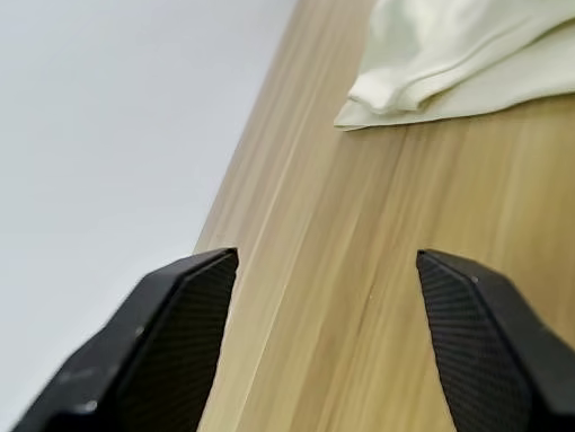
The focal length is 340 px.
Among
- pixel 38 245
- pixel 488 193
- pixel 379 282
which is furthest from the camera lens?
pixel 38 245

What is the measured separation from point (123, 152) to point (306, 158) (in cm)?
32.6

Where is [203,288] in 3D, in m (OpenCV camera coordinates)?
(-0.019, 0.016, 0.079)

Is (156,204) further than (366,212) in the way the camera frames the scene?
Yes

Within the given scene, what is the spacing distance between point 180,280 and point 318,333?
196 mm

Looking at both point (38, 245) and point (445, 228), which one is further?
point (38, 245)

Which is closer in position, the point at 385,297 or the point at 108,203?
the point at 385,297

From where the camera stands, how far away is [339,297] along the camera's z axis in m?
0.243

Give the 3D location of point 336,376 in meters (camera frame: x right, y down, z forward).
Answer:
(0.032, 0.103, 0.216)

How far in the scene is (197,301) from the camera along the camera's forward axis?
0.076 m

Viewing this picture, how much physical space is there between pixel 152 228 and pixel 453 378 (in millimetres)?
566

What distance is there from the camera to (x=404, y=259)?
201 millimetres

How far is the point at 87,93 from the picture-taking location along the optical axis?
1.791ft

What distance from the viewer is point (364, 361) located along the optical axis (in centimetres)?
20.1

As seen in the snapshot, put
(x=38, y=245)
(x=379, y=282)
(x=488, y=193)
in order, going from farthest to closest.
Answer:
(x=38, y=245) → (x=379, y=282) → (x=488, y=193)

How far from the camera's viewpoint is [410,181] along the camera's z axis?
0.219 m

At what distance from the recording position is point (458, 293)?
0.231ft

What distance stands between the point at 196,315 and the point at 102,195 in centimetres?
54.2

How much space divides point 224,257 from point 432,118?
0.180 metres

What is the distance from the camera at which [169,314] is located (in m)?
0.065

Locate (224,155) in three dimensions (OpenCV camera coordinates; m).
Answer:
(-0.114, -0.113, 0.646)

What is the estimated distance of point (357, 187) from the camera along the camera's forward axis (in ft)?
0.900

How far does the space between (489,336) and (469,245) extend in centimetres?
11.7
